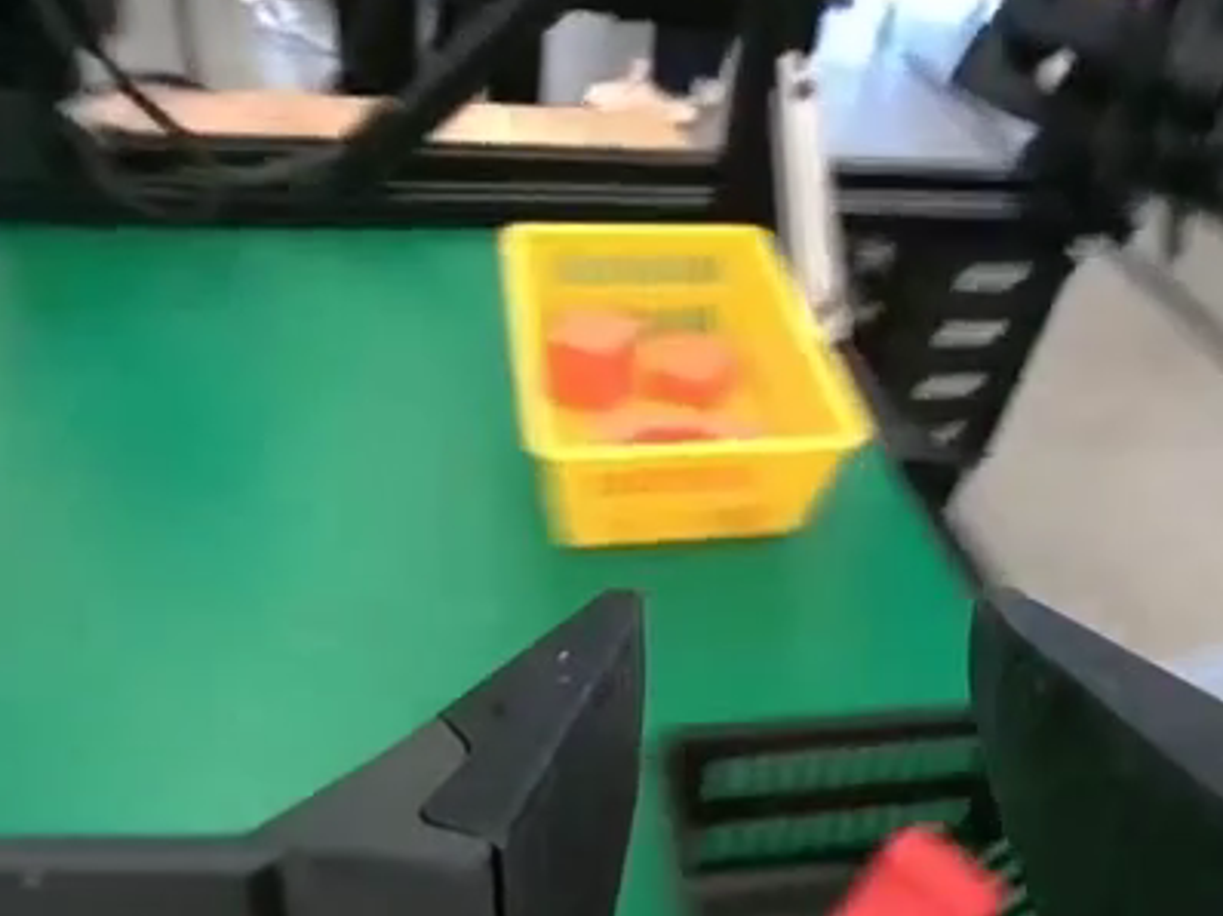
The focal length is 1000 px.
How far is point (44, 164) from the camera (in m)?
0.454
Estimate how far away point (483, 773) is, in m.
0.066
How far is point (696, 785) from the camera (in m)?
0.251
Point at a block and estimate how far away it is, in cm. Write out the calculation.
Location: (594, 336)
Edge pixels: (594, 311), (594, 410)
Apparent span = 410 - 311 = 99 px
Real span ≈ 4.1 cm
Depth = focal length * real span / apparent span = 1000 * 4.1 / 99 = 41.4 cm
